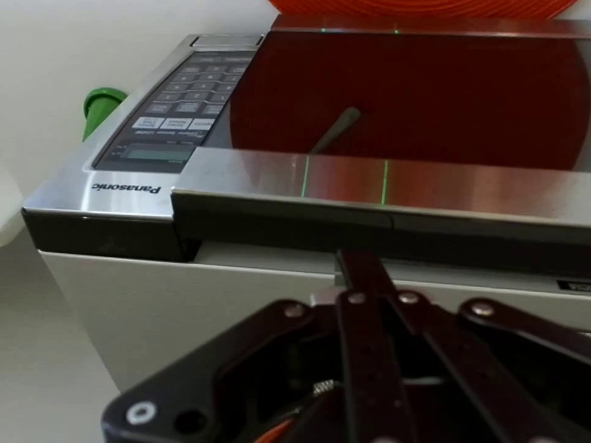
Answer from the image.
**How far away does the keypad panel seen at x=176, y=117 sit from the point where this was shot, in mm?**
About 305 mm from the camera.

**Tell me the distance from the camera to pixel x=242, y=31. [mm]**
456 mm from the camera.

**From this vantage point, how far off is pixel x=111, y=132, in mm?**
Close to 294 mm.

**What's the front-to-back distance from pixel x=547, y=200 to pixel x=23, y=196, relative to the camera, in mm?**
Looks like 462 mm.

**What distance is pixel x=42, y=391 from the camera at, in mm?**
738 mm, roughly.

**Need the farther of pixel x=257, y=226 and pixel x=225, y=37 from the camera.**
Pixel x=225, y=37 is further away.

